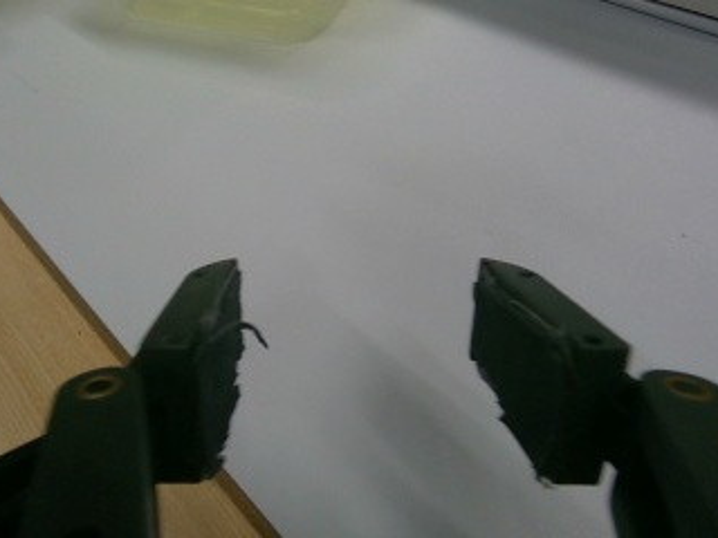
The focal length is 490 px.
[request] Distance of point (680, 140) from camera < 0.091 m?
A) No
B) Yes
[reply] A
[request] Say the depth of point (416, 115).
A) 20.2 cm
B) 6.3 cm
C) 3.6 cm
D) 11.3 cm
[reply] A
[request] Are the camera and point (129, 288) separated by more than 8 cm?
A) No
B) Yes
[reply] B
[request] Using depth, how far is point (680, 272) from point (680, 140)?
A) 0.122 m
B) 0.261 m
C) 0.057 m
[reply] C
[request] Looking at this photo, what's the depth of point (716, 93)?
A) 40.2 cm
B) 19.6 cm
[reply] B
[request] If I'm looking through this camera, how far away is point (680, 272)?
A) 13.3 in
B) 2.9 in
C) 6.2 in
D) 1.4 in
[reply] C
